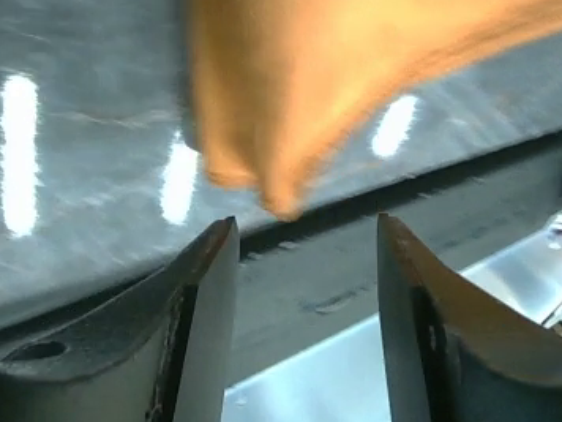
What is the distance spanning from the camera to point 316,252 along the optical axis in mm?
287

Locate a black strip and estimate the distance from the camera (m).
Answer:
(540, 171), 0.398 m

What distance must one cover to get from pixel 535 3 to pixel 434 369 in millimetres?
202

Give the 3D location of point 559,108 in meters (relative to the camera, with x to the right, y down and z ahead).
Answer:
(0.159, -0.058, 0.340)

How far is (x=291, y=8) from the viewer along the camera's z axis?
154 mm

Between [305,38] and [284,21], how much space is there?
12 mm

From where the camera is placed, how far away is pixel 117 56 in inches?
5.64

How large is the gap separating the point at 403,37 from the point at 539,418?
0.17 m

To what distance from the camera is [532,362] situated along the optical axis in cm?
6.6

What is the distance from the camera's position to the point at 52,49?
132 millimetres

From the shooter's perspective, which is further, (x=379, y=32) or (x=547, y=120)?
(x=547, y=120)

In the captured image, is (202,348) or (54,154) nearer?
(202,348)

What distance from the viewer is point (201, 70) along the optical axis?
0.527 feet

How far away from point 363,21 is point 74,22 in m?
0.08

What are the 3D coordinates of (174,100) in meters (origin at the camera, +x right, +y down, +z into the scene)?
(-0.028, -0.030, 0.165)

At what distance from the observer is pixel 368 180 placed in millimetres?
268

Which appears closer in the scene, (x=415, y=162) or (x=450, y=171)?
(x=415, y=162)

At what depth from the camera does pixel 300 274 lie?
0.29 m
